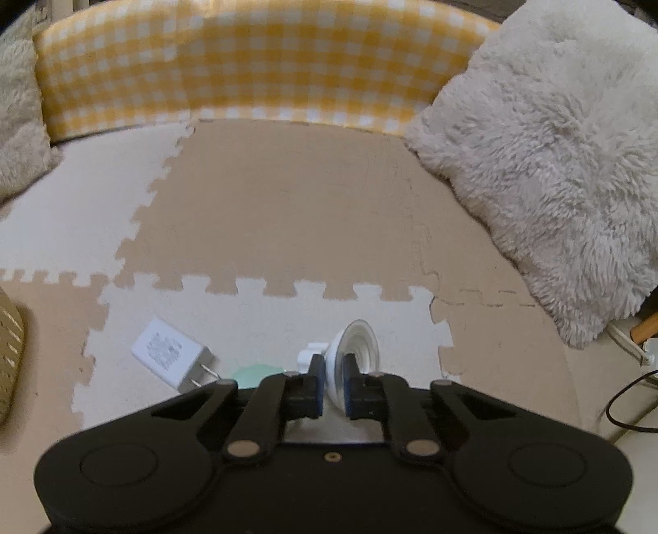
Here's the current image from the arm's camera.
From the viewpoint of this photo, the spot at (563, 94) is 185 mm away.
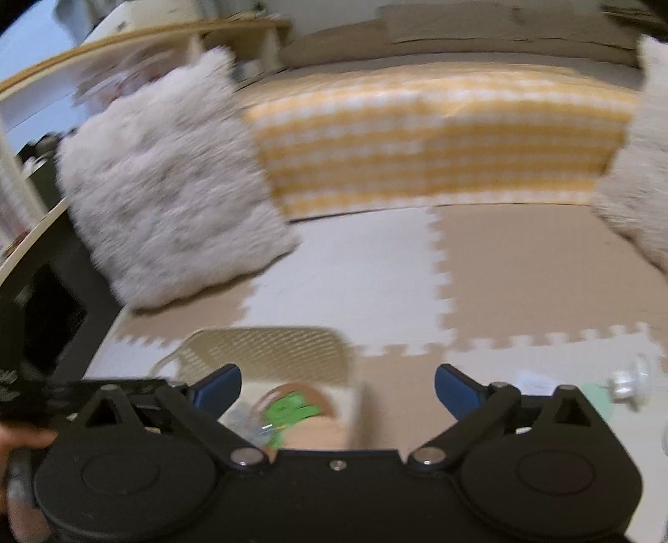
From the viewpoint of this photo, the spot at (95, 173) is 349 mm away.
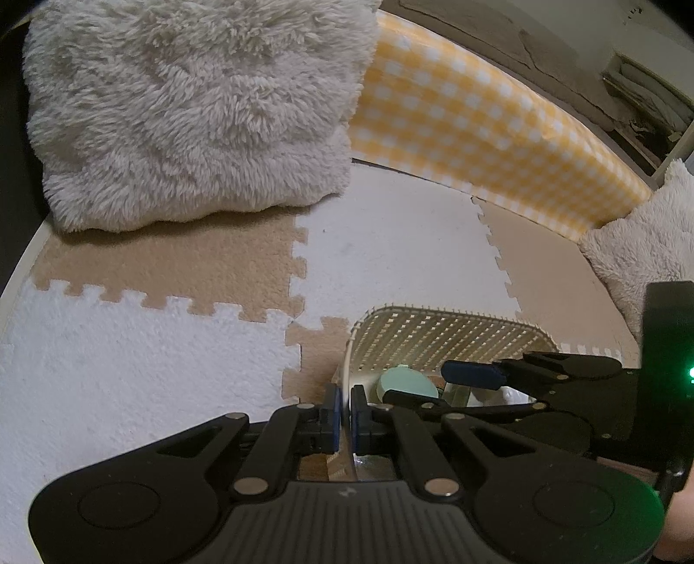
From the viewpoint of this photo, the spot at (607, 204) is 480 mm away.
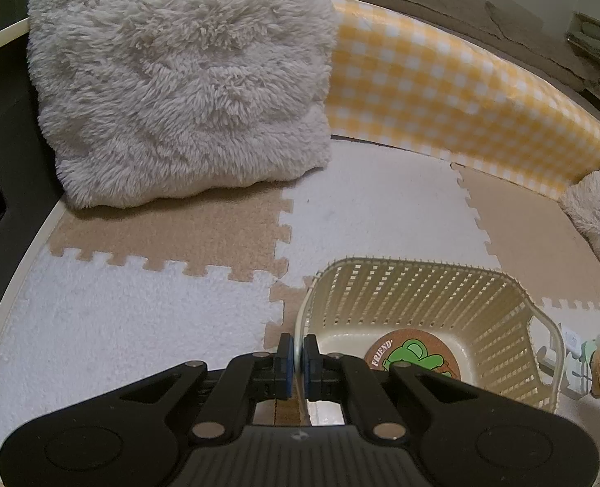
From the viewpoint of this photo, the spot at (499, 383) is 215 mm away.
